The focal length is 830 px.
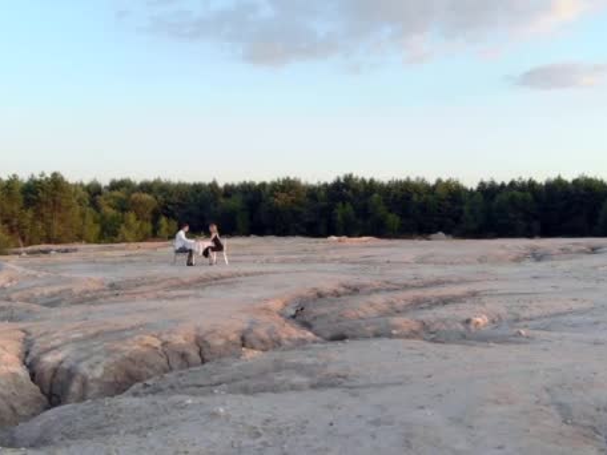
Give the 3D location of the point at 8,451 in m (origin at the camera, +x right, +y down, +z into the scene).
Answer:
(-2.35, 1.79, 6.65)

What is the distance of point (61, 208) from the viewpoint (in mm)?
41261

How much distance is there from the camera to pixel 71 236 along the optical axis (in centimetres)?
4182

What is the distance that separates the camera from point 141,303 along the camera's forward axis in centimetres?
1398

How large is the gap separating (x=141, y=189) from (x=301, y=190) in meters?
13.9

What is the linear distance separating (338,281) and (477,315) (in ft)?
14.5

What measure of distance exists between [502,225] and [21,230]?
23.5 m

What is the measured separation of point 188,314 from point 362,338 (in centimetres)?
286

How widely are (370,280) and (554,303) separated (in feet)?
14.2

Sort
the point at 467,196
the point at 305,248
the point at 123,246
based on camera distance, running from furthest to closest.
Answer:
the point at 467,196 → the point at 123,246 → the point at 305,248

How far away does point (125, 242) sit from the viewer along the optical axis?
44095mm

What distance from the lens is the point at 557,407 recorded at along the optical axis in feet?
22.8

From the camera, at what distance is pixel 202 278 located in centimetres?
1735

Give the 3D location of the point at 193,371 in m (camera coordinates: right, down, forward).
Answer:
(-1.27, 1.68, 9.64)

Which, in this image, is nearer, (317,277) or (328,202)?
(317,277)

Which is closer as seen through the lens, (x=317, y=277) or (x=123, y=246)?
(x=317, y=277)

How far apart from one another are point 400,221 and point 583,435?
1539 inches

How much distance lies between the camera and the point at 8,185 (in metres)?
38.8

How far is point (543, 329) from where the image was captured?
1102 centimetres

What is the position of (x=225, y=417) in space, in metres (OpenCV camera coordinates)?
(-0.67, 1.63, 7.14)

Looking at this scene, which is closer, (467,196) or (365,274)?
(365,274)

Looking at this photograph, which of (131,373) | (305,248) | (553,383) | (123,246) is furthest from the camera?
(123,246)

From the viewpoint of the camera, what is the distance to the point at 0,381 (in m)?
9.86
